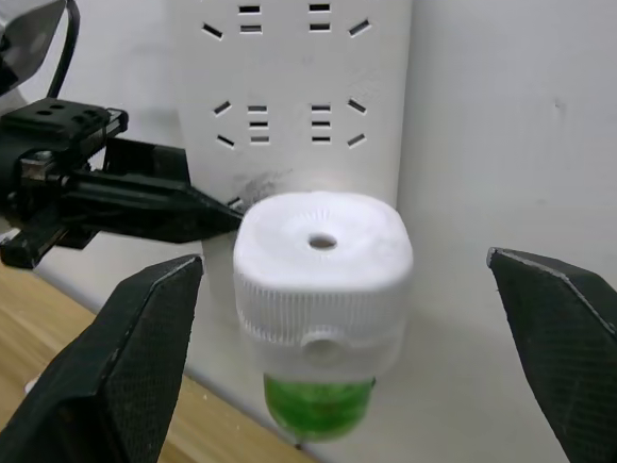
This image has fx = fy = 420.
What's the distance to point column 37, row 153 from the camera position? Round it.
It's 16 cm away.
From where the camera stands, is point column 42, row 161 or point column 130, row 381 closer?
That would be point column 130, row 381.
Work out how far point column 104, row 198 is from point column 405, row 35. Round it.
Approximately 13 cm.
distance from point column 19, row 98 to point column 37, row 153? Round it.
Just about 4 cm.
